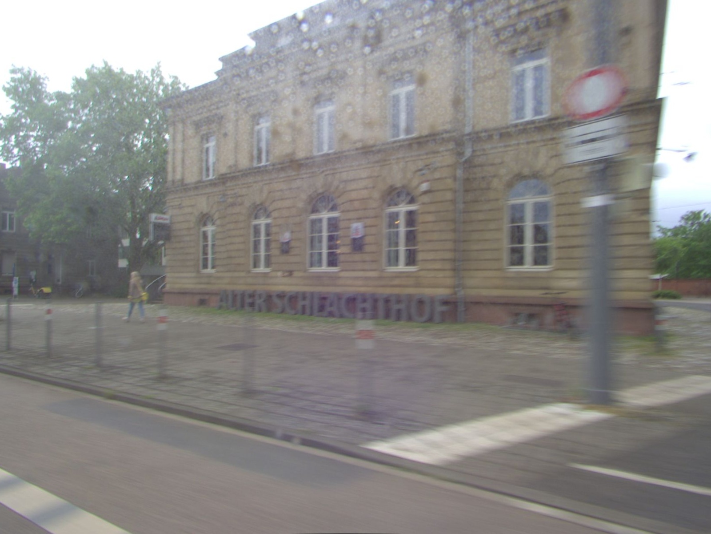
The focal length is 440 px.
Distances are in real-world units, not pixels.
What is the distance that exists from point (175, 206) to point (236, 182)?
5089mm

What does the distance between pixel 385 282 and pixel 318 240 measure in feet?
12.9

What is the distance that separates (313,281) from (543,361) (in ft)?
33.1

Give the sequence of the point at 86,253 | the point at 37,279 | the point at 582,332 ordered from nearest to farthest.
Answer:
the point at 582,332, the point at 37,279, the point at 86,253

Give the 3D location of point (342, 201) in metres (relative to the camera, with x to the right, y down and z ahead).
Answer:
(-0.47, -2.33, 16.27)

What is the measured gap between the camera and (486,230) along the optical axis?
547 inches

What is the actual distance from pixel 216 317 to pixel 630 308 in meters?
13.6

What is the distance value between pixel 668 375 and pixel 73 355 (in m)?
11.0

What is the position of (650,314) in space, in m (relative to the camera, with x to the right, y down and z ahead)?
(7.64, 1.19, 11.51)

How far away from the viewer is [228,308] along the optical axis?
61.1ft

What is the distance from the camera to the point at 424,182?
1456 centimetres

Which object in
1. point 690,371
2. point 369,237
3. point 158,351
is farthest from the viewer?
point 369,237

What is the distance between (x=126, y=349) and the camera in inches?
363

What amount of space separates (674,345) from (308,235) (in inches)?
477

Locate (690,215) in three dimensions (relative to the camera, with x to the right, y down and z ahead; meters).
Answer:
(39.78, -5.89, 53.00)

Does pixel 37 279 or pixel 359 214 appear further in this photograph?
pixel 37 279

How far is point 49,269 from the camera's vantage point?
43.3 m

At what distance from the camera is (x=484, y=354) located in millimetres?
8767

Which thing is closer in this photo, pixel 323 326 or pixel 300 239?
pixel 323 326

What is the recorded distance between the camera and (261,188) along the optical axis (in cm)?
1843

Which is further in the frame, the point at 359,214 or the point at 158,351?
the point at 359,214

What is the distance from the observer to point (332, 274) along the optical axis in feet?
53.9

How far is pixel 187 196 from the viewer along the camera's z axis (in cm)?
2195
